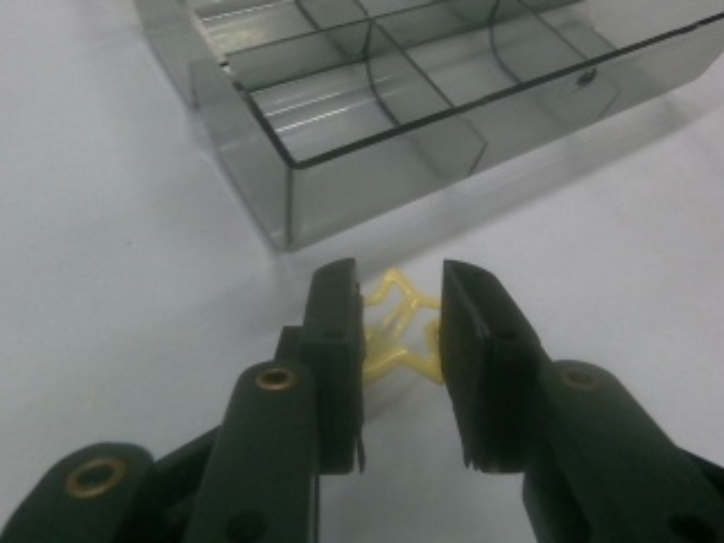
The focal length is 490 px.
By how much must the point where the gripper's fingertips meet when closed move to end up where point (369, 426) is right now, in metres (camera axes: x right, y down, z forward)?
(-0.006, 0.031, 0.009)

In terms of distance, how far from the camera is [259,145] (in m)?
0.109

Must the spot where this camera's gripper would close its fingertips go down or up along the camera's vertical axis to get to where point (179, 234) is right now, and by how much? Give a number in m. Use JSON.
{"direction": "up", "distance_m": 0.018}

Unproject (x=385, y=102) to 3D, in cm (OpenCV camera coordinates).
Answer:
(0.8, -5.9, 17.1)

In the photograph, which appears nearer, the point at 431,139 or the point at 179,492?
the point at 179,492

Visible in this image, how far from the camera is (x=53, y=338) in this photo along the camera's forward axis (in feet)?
0.396

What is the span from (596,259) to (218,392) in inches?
4.79

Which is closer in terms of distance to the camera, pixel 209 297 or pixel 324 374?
pixel 324 374

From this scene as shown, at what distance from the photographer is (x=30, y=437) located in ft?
0.359

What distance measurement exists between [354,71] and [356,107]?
14 mm

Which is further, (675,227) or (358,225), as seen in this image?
(675,227)

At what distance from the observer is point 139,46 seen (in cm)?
17.4

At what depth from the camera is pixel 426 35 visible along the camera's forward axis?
18.0cm

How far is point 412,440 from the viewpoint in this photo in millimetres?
122

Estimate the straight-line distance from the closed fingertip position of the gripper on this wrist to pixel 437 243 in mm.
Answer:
45

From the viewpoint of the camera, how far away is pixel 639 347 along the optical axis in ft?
0.476

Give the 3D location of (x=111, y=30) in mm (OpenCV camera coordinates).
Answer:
(-91, -88, 175)

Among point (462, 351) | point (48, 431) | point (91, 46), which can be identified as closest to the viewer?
point (462, 351)

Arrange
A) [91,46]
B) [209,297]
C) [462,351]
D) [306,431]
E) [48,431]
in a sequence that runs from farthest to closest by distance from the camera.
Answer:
[91,46]
[209,297]
[48,431]
[462,351]
[306,431]

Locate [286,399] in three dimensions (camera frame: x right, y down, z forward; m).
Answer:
(-0.010, 0.018, 0.067)

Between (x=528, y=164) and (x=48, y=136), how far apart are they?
0.158 meters

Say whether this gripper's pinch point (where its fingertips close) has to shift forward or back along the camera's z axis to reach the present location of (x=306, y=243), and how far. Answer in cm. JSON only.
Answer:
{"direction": "forward", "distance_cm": 1.8}

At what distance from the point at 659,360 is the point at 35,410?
16.6cm

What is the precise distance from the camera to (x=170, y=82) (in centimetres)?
16.7

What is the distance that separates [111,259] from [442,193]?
0.334 ft

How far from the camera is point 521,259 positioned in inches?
6.06

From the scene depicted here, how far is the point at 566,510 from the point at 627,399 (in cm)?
1.7
